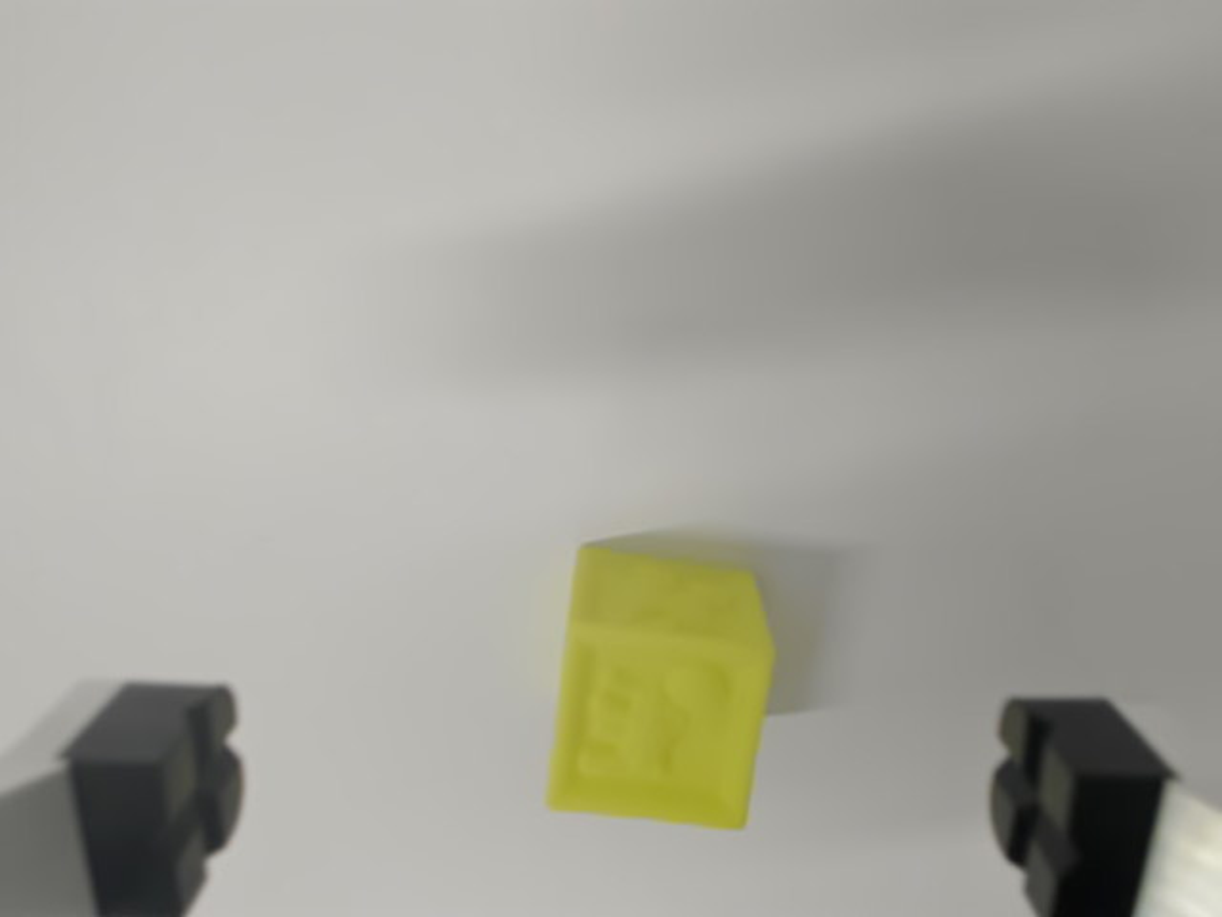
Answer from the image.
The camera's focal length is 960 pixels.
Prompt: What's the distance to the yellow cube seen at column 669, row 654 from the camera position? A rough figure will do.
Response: Approximately 0.25 metres

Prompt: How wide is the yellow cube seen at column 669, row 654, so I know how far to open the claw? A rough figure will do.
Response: Approximately 0.05 metres

